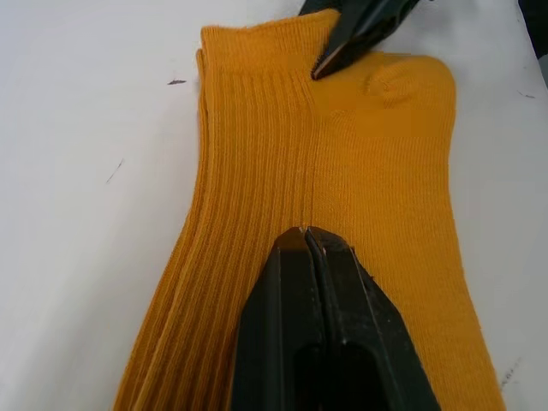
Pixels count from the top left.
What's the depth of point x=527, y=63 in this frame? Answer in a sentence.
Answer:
From the viewpoint of this photo, point x=527, y=63 is 6.1 inches away.
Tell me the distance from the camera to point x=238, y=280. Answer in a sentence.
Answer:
The depth at point x=238, y=280 is 3.4 inches.
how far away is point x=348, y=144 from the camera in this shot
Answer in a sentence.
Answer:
The estimated depth of point x=348, y=144 from the camera is 4.7 inches.
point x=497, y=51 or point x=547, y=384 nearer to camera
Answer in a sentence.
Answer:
When point x=497, y=51 and point x=547, y=384 are compared by distance to the camera, the closer is point x=547, y=384.
